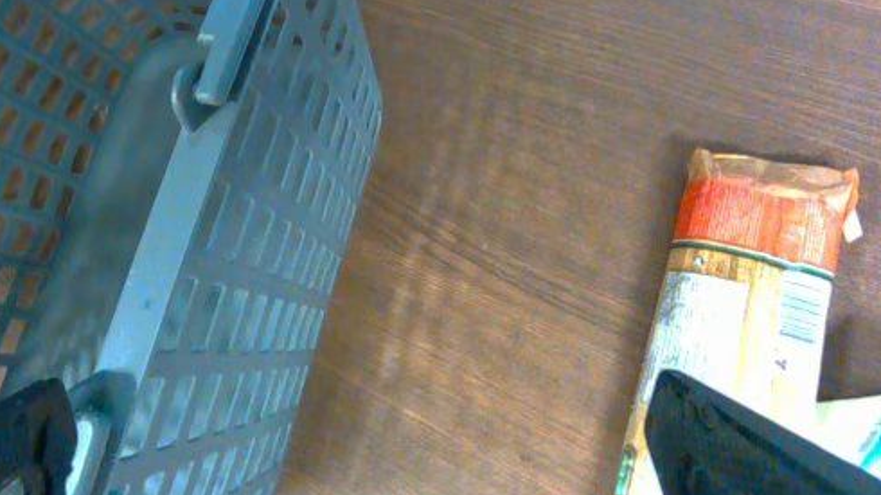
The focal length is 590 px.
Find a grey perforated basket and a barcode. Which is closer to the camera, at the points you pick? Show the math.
Grey perforated basket: pixel (42, 236), depth ≈ 44.3 cm
Barcode: pixel (804, 288), depth ≈ 32.8 cm
Depths: 32.8 < 44.3
Answer: barcode
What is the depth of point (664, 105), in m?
0.411
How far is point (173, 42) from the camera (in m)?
0.485
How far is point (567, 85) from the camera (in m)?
0.433
